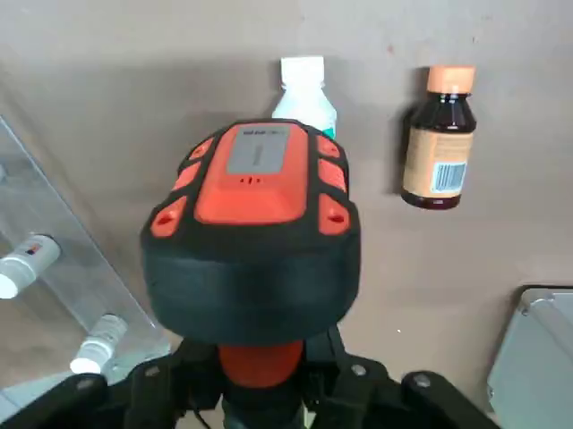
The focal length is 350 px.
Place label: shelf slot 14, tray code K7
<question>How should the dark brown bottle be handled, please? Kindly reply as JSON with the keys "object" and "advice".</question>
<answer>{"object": "dark brown bottle", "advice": "Grip it gently around the body and keep it upright, as it may be glass and could break or leak."}</answer>
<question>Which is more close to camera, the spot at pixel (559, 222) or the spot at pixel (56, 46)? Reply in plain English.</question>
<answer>The nearer to the camera, of the spot at pixel (559, 222) and the spot at pixel (56, 46), is the spot at pixel (56, 46).</answer>
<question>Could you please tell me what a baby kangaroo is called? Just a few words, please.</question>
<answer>A joey</answer>
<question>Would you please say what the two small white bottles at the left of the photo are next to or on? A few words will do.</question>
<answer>On a clear, see-through panel</answer>
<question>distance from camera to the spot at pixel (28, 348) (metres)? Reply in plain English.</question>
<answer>From where the picture was taken, the spot at pixel (28, 348) is about 0.391 meters away.</answer>
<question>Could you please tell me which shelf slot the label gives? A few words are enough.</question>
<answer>Shelf slot 14</answer>
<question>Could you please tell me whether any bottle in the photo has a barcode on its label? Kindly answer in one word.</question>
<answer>Yes</answer>
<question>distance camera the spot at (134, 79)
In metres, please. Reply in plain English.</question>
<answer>The spot at (134, 79) is at a depth of 0.256 meters.</answer>
